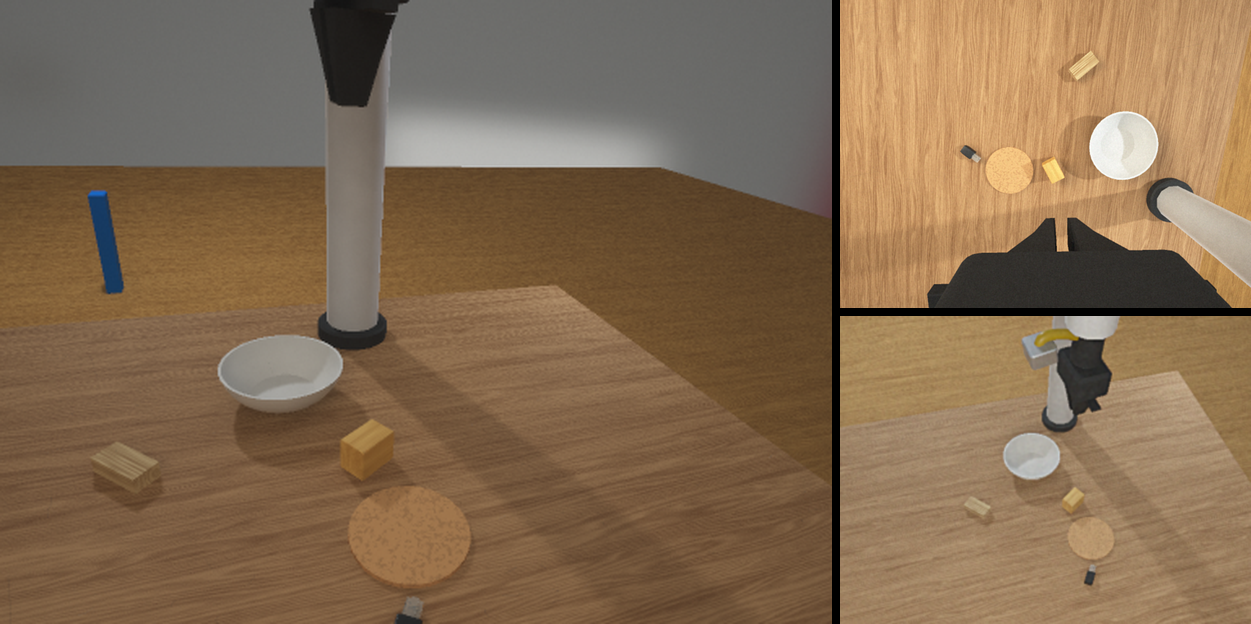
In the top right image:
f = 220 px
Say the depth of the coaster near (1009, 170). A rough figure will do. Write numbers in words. forty-four centimetres
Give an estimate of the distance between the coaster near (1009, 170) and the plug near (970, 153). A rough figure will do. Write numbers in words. eight centimetres
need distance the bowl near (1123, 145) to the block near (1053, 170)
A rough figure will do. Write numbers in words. fifteen centimetres
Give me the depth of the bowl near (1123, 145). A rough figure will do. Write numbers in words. forty-four centimetres
